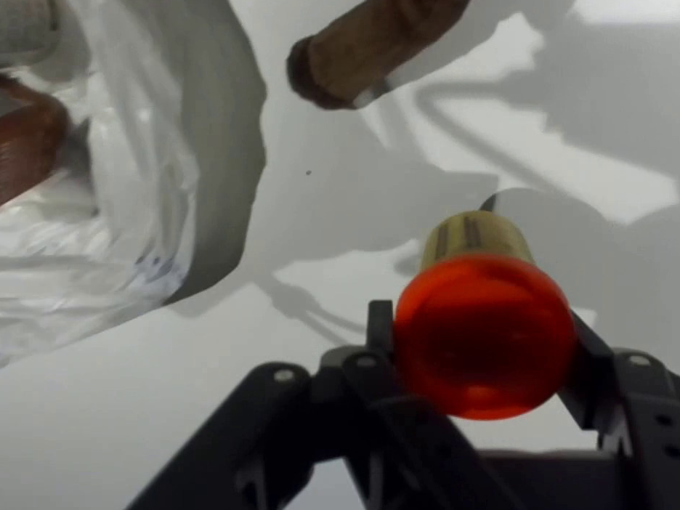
[INFO] nearest to cam (pixel (612, 229)|pixel (126, 390)): Pixel (612, 229)
[INFO] pixel (575, 16)/pixel (411, 365) closer to camera: Pixel (411, 365)
[INFO] distance between pixel (126, 390) and pixel (293, 140): 9.3 inches
